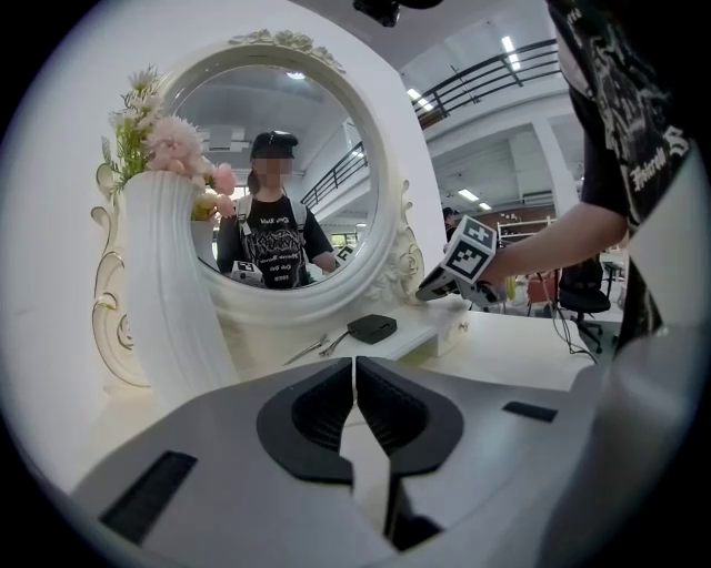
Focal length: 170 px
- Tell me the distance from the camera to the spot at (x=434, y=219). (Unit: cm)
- ~55.4 cm.
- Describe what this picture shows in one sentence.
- A fisheye view over a gripper's black jaws shows an ornate white vanity with a round mirror, a vase of flowers and a few small items, while a person in a black T-shirt and cap is reflected in the glass.
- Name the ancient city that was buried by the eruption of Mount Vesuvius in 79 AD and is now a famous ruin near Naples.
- Pompeii
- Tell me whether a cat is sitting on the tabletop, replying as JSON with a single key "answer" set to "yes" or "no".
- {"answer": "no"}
